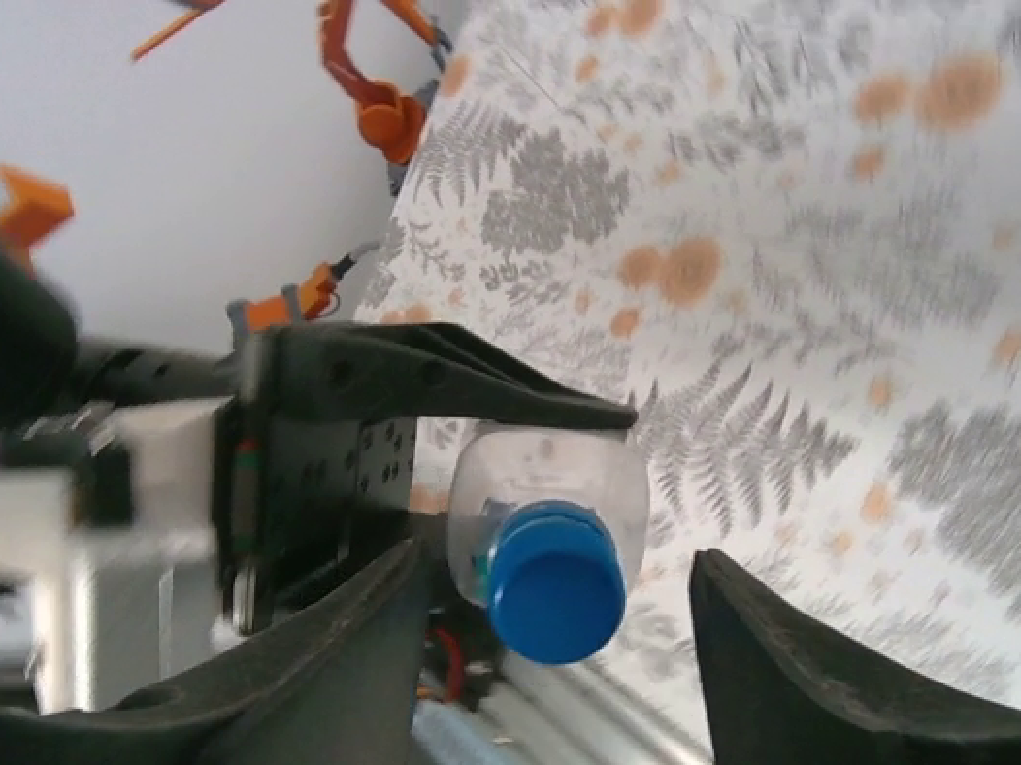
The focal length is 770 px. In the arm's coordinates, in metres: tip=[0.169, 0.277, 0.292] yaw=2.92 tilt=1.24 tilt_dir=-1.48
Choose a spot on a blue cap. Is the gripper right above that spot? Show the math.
Blue cap: pixel (554, 571)
Spot straight below the gripper: (621, 570)
Offset right in the image: about -0.011 m
Offset up in the image: about 0.000 m
Image right, in the arm's axes = (cos(yaw), sin(yaw)) = (cos(2.92), sin(2.92)) = (-0.976, 0.220)
Image up, in the arm's axes = (-sin(yaw), cos(yaw)) = (-0.220, -0.976)
Move = offset right * image right + offset up * image up = -0.011 * (-0.976, 0.220) + 0.000 * (-0.220, -0.976) = (0.011, -0.002) m
Target = tip + move = (0.169, 0.277) + (0.011, -0.002) = (0.180, 0.275) m
Length of the move = sqrt(0.011^2 + (-0.002)^2) = 0.011 m
Lined up (within 0.02 m)? 0.011 < 0.02, so yes
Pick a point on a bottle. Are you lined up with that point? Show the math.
Bottle: pixel (550, 505)
Spot straight below the gripper: (621, 570)
Offset right in the image: about -0.021 m
Offset up in the image: about 0.017 m
Image right, in the arm's axes = (cos(yaw), sin(yaw)) = (cos(2.92), sin(2.92)) = (-0.976, 0.220)
Image up, in the arm's axes = (-sin(yaw), cos(yaw)) = (-0.220, -0.976)
Move = offset right * image right + offset up * image up = -0.021 * (-0.976, 0.220) + 0.017 * (-0.220, -0.976) = (0.017, -0.021) m
Target = tip + move = (0.169, 0.277) + (0.017, -0.021) = (0.186, 0.256) m
Length of the move = sqrt(0.017^2 + (-0.021)^2) = 0.027 m
Lined up (within 0.02 m)? 0.027 >= 0.02, so no
